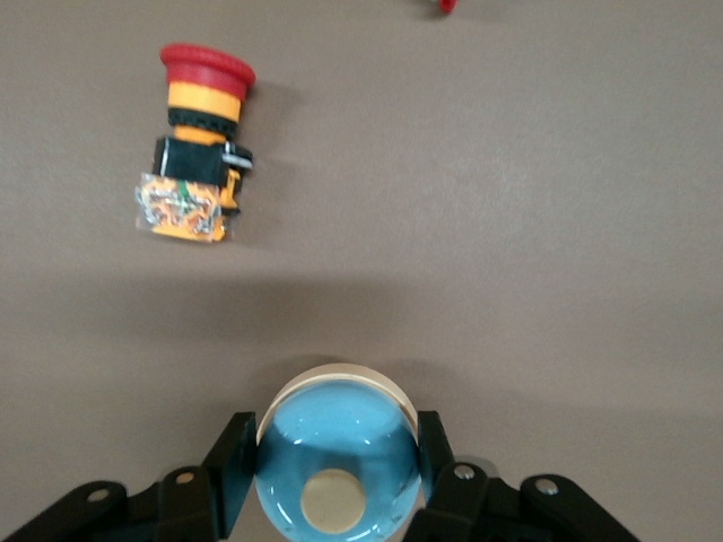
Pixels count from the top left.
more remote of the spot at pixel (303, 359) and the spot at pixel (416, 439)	spot at pixel (303, 359)
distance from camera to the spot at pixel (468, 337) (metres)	0.205
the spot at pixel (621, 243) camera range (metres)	0.200
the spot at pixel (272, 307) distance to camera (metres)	0.208
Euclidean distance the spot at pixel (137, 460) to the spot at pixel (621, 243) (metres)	0.255
